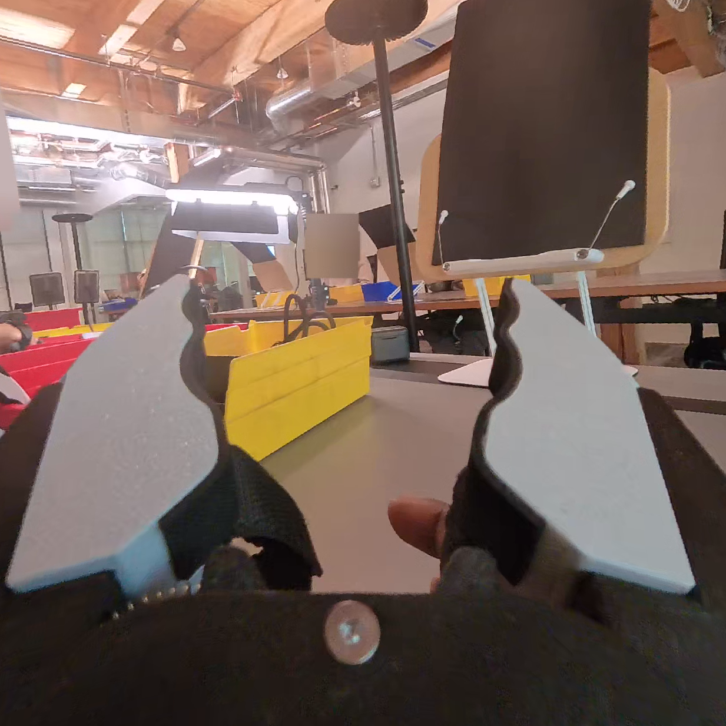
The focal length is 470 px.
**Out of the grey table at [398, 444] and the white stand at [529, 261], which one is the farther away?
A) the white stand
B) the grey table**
A) the white stand

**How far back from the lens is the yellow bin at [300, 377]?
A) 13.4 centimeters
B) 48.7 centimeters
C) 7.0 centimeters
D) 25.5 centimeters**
B) 48.7 centimeters

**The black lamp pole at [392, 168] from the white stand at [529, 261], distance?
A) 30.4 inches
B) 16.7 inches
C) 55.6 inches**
C) 55.6 inches

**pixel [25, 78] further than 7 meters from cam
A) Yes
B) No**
B) No

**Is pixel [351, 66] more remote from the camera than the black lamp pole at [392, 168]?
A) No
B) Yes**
B) Yes

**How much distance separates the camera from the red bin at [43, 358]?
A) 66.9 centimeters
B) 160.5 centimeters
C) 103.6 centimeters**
A) 66.9 centimeters

